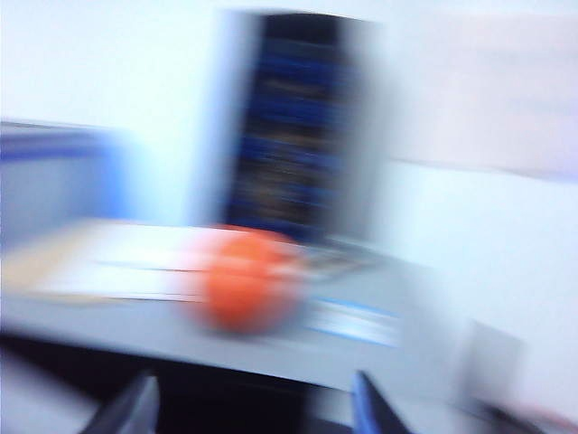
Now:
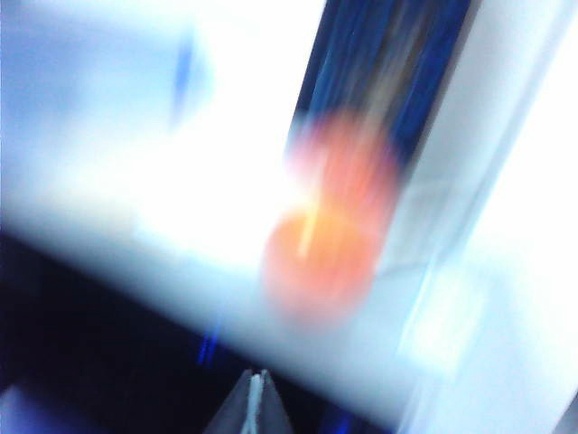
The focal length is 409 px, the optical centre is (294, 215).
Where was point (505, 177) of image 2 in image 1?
[405, 191]
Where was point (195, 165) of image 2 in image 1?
[122, 230]
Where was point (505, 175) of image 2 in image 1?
[404, 190]
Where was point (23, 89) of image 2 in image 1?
out of view
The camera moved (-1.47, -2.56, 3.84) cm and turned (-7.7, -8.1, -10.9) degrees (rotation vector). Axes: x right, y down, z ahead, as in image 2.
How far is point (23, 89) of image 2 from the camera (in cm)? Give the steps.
Match in image 1: out of view, so can't triangulate
Depth ≈ 55.5 cm
